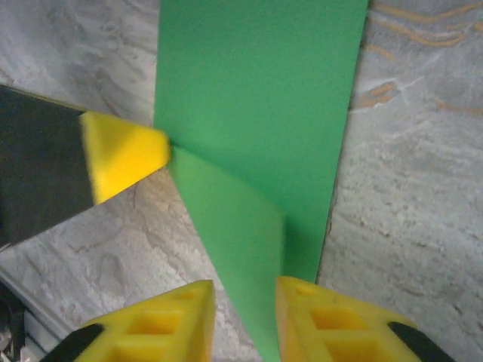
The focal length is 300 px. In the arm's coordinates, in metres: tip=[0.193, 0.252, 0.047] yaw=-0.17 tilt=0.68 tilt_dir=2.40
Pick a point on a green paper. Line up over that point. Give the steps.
Green paper: at (242, 224)
Spot straight below the gripper: (288, 262)
Offset right in the image ≈ -0.021 m
Offset up in the image ≈ 0.013 m
Image right, in the arm's axes = (cos(yaw), sin(yaw)) = (cos(-0.17), sin(-0.17)) = (0.986, -0.169)
Image up, in the arm's axes = (-sin(yaw), cos(yaw)) = (0.169, 0.986)
Move = offset right × image right + offset up × image up = -0.021 × (0.986, -0.169) + 0.013 × (0.169, 0.986) = (-0.019, 0.016) m
Goal = tip + move = (0.193, 0.252) + (-0.019, 0.016) = (0.174, 0.268) m
Length of the move = √((-0.019)² + 0.016²) = 0.025 m
Already lined up (within 0.02 m)? 0.025 ≥ 0.02, so no
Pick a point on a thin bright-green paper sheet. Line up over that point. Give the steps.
Thin bright-green paper sheet: at (253, 79)
Spot straight below the gripper: (288, 262)
Offset right in the image ≈ -0.014 m
Offset up in the image ≈ 0.074 m
Image right, in the arm's axes = (cos(yaw), sin(yaw)) = (cos(-0.17), sin(-0.17)) = (0.986, -0.169)
Image up, in the arm's axes = (-sin(yaw), cos(yaw)) = (0.169, 0.986)
Move = offset right × image right + offset up × image up = -0.014 × (0.986, -0.169) + 0.074 × (0.169, 0.986) = (-0.001, 0.075) m
Goal = tip + move = (0.193, 0.252) + (-0.001, 0.075) = (0.192, 0.327) m
Length of the move = √((-0.001)² + 0.075²) = 0.075 m
Already lined up (within 0.02 m)? 0.075 ≥ 0.02, so no
